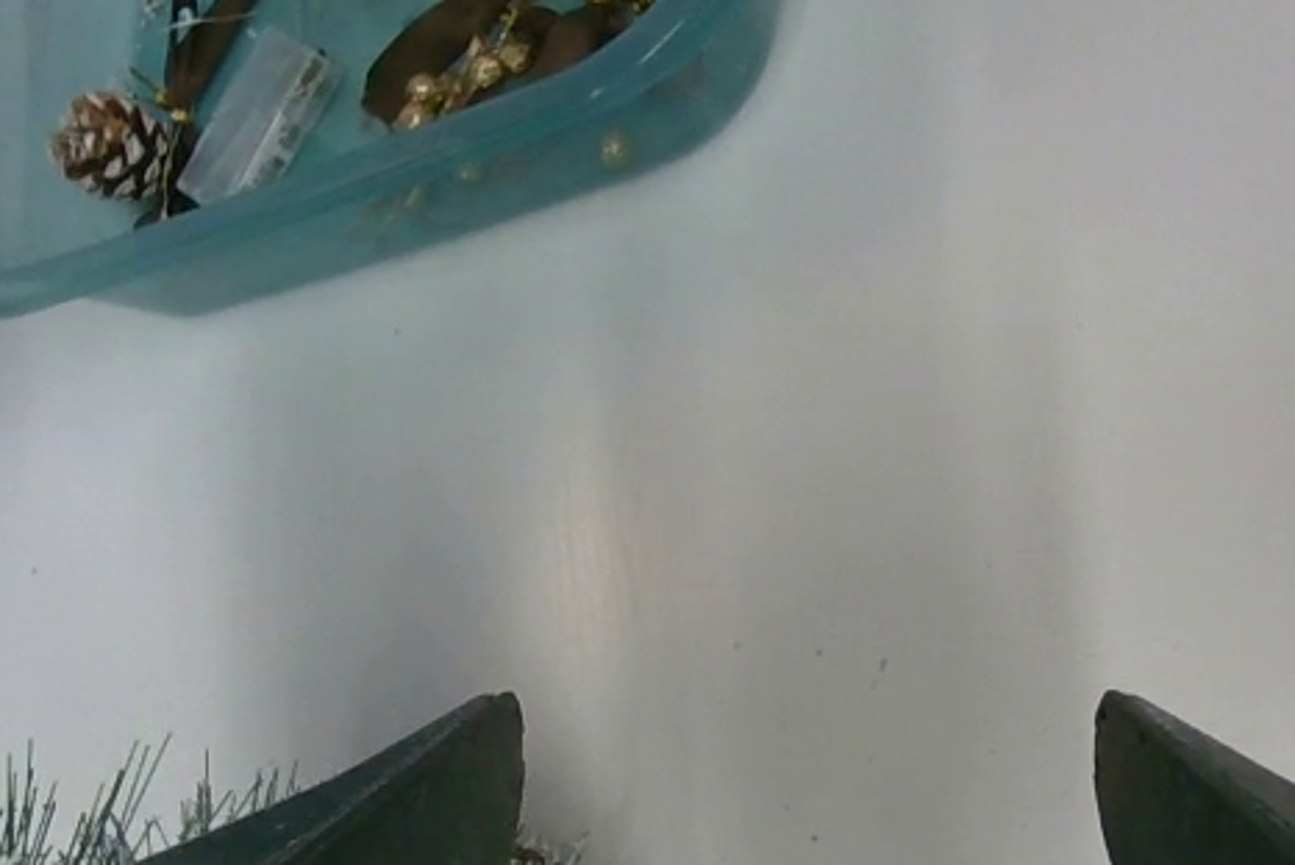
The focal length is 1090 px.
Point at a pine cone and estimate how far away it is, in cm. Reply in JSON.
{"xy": [112, 146], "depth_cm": 44.9}
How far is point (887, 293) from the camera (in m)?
0.363
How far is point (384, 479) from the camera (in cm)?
41.8
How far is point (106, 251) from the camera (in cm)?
39.6
